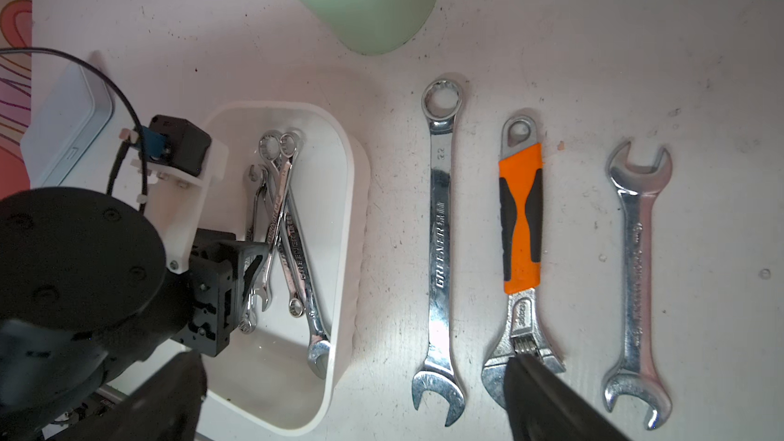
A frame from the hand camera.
Question: Is the open-ended wrench at x=631, y=379 on the gripper's right or left side?
Answer: right

Question: Is the orange-handled wrench at x=522, y=337 on the gripper's right or left side?
Answer: right

Question: how far till the fingertips are even with the orange-handled wrench at x=522, y=337
Round it. Don't use digits.
Answer: ten centimetres

Question: Estimate the distance from the camera to the open-ended wrench at x=631, y=379. Round it. Don't use digits.
Answer: twenty-one centimetres

